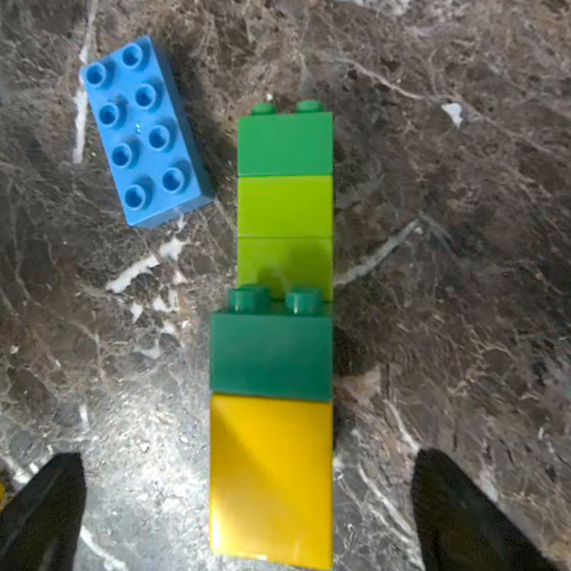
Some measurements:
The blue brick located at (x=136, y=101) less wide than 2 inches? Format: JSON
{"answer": true}

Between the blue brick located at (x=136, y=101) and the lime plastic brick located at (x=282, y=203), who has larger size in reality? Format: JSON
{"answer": "blue brick"}

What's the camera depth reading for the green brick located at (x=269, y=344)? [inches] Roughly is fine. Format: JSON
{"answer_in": 4}

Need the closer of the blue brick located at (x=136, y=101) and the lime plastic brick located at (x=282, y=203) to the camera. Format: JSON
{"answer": "lime plastic brick"}

